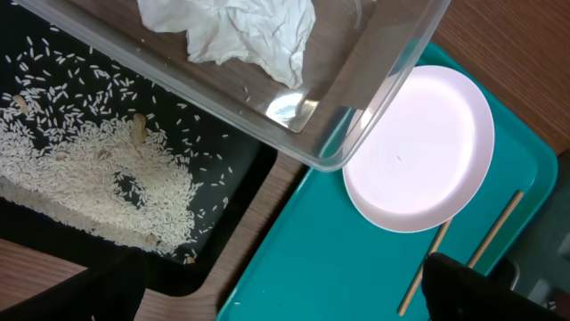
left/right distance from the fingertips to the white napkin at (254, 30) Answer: Approximately 2.8 cm to the left.
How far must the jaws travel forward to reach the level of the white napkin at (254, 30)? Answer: That'd be 21.7 cm.
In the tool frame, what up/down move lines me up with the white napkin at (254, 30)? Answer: The gripper should go 6.4 cm up.
